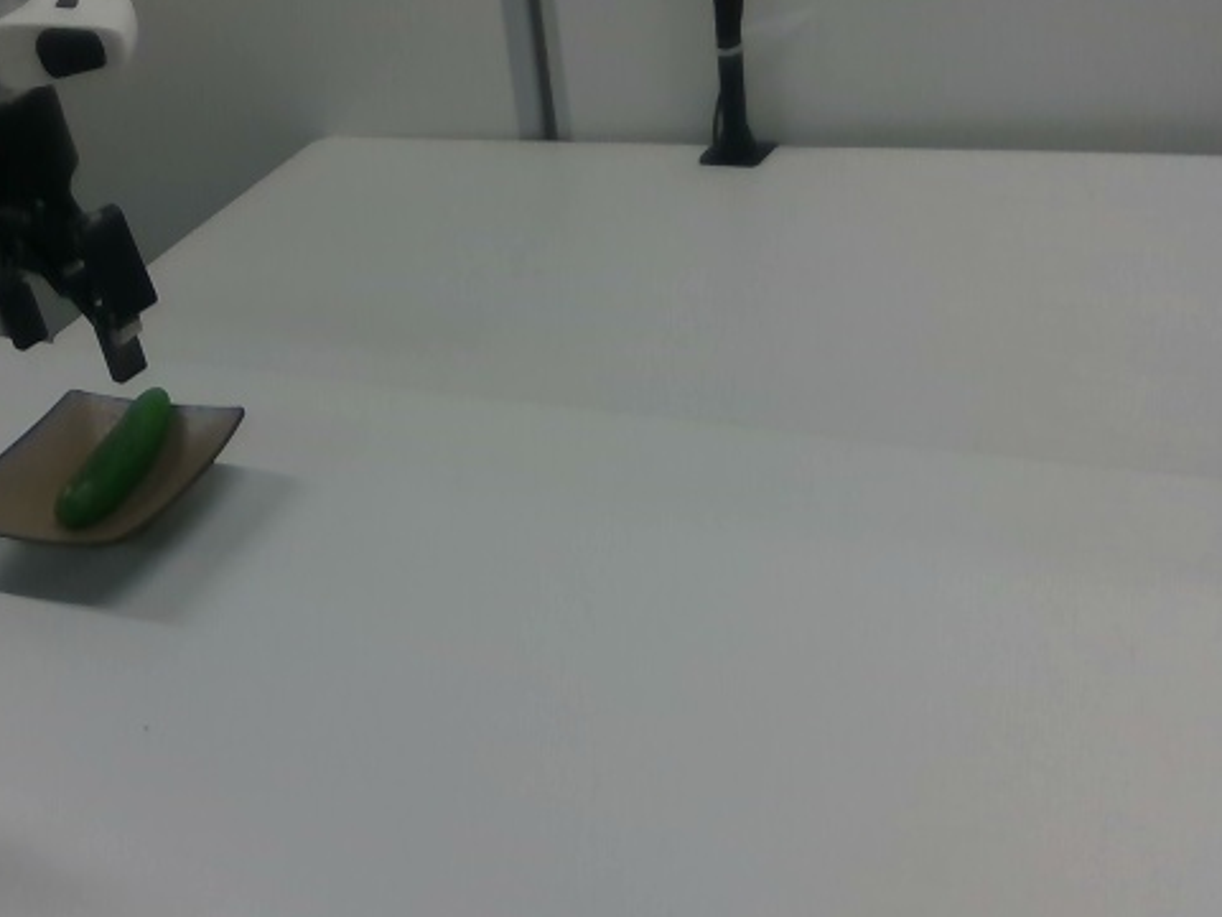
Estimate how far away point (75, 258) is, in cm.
85.1
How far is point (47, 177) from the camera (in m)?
0.813
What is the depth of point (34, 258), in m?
0.838
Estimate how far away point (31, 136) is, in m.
0.801
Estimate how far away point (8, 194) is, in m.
0.807
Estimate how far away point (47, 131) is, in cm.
80.8
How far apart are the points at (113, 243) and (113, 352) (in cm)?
7.0
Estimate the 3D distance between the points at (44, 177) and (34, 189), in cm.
0.9
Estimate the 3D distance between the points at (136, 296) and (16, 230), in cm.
7.8
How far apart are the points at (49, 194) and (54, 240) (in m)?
0.025
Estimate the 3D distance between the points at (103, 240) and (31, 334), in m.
0.141
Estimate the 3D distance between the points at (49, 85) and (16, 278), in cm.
13.6
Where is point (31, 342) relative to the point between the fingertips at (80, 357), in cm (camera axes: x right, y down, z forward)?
-3.4, -1.1, 2.5
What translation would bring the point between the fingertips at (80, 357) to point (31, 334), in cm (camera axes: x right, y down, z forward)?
-3.4, -1.5, 2.3
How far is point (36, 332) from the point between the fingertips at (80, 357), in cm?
4.4
